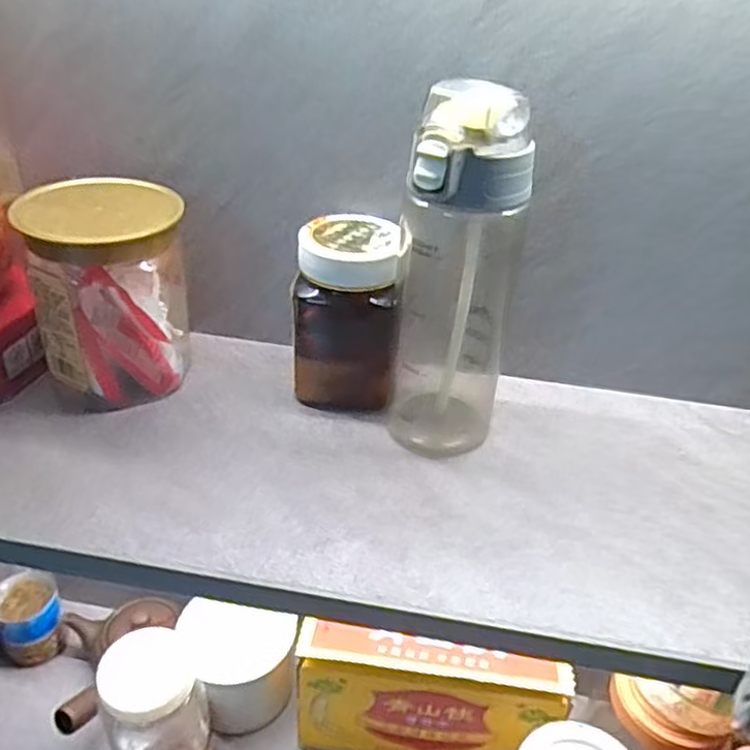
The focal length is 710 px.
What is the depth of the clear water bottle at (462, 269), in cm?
41.3
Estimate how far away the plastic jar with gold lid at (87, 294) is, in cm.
46.2
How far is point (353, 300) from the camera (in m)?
0.432
